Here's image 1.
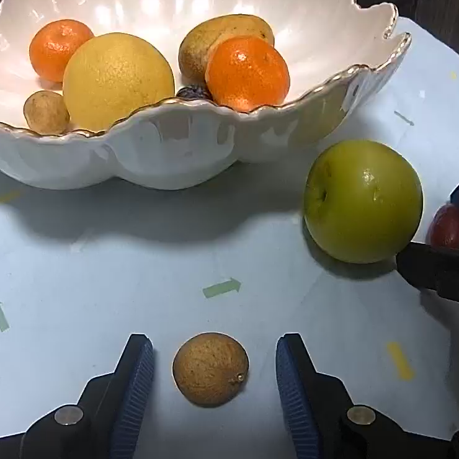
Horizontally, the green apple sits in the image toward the right.
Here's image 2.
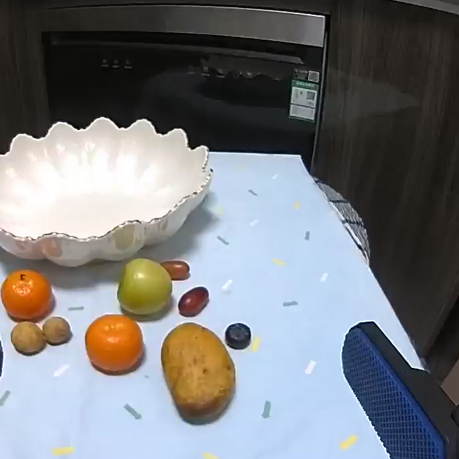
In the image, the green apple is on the left.
